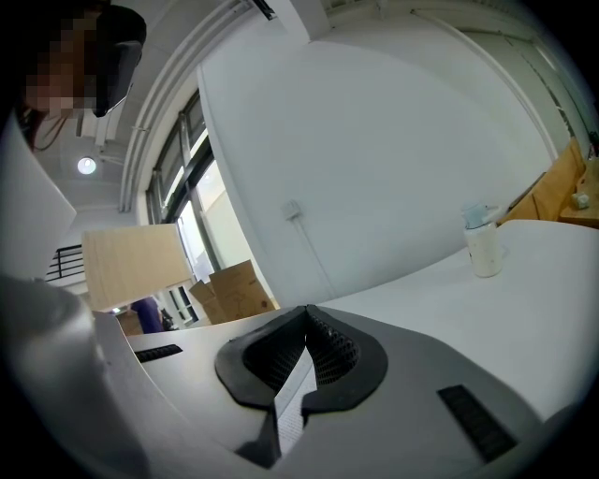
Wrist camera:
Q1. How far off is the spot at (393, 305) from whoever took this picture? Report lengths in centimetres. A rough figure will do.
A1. It's about 36 cm away.

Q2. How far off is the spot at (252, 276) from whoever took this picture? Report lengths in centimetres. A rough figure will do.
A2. It's about 92 cm away.

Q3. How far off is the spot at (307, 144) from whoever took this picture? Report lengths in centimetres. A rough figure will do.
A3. It's about 66 cm away.

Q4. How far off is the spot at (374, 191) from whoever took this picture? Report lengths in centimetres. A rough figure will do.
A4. It's about 58 cm away.

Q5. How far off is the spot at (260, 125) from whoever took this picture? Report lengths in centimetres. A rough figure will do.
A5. It's about 74 cm away.

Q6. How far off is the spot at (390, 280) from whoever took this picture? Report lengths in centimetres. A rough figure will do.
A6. It's about 59 cm away.

